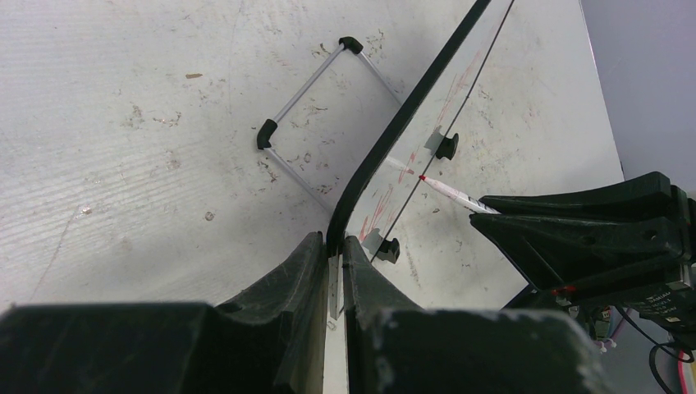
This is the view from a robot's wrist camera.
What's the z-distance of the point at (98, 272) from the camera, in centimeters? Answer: 23.1 cm, roughly.
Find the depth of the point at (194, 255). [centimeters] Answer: Roughly 26.3 cm from the viewpoint.
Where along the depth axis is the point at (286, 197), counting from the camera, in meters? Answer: About 0.306 m.
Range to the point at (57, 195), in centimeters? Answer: About 22.3 cm from the camera.
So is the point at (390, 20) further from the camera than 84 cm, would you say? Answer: Nope.
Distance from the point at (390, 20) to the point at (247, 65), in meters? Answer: Roughly 0.180 m.
